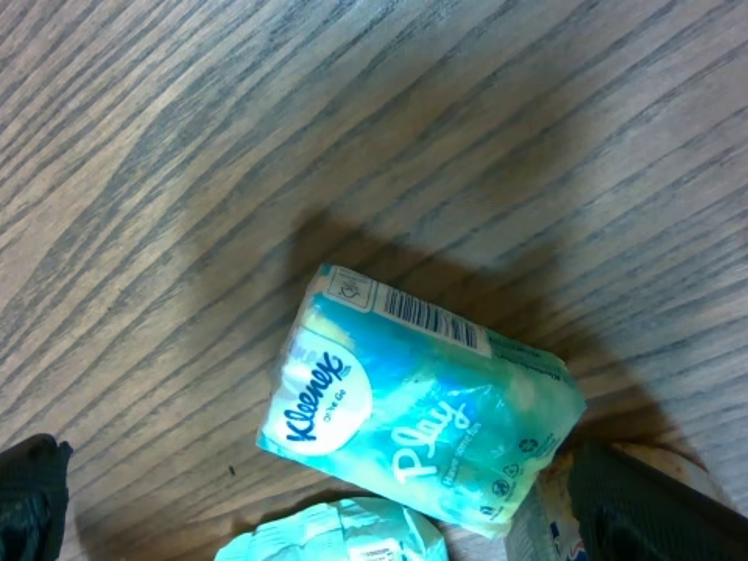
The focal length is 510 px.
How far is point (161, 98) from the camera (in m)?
0.135
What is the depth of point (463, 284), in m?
0.142
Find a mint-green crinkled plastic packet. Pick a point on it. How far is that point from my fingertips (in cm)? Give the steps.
Where the fingertips would meet: pixel (329, 464), depth ≈ 9.5 cm
Mint-green crinkled plastic packet: pixel (423, 407), depth ≈ 12.7 cm
Ahead = object depth - fingertip depth = 12.7 - 9.5 = 3.2 cm
Right of the fingertips ≈ 2.3 cm
Down from the fingertips ≈ -0.2 cm
Distance = √(ahead² + right² + down²) = √(3.2² + 2.3² + (-0.2)²) = 3.9 cm
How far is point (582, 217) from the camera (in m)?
0.130
